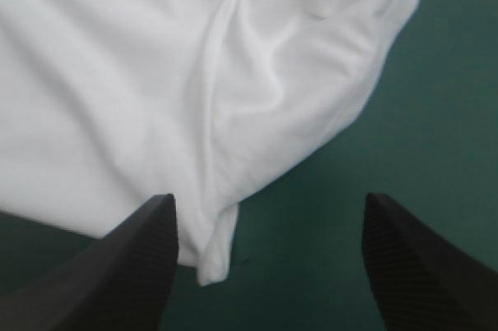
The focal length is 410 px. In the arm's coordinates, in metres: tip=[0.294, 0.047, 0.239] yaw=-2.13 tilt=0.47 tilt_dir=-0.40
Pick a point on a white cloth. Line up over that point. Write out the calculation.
White cloth: at (183, 67)
Going straight down, the gripper lands at: (281, 185)
Gap right in the image: about -0.070 m
Gap up in the image: about 0.081 m
Image right, in the arm's axes = (cos(yaw), sin(yaw)) = (cos(-2.13), sin(-2.13)) = (-0.531, -0.848)
Image up, in the arm's axes = (-sin(yaw), cos(yaw)) = (0.848, -0.531)
Move = gap right * image right + gap up * image up = -0.070 * (-0.531, -0.848) + 0.081 * (0.848, -0.531) = (0.106, 0.016) m
Target = tip + move = (0.294, 0.047) + (0.106, 0.016) = (0.400, 0.063) m
Length of the move = sqrt(0.106^2 + 0.016^2) = 0.107 m
Already lined up (within 0.02 m)? 0.107 >= 0.02, so no
